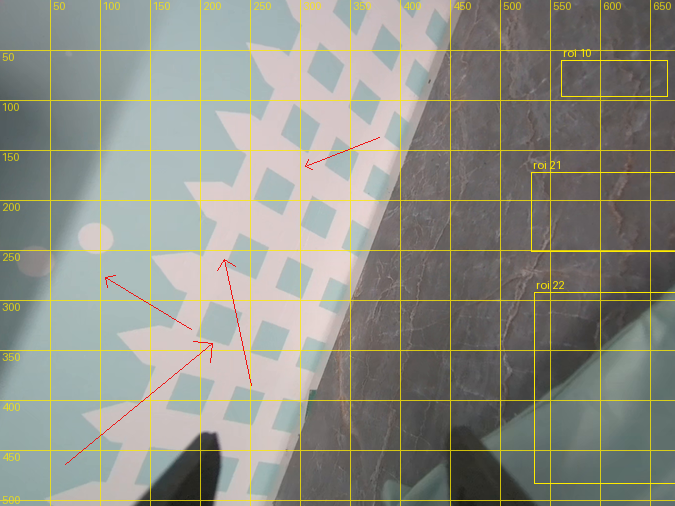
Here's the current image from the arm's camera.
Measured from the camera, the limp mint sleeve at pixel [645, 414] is 12.1 centimeters away.
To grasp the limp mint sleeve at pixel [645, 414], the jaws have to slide right.
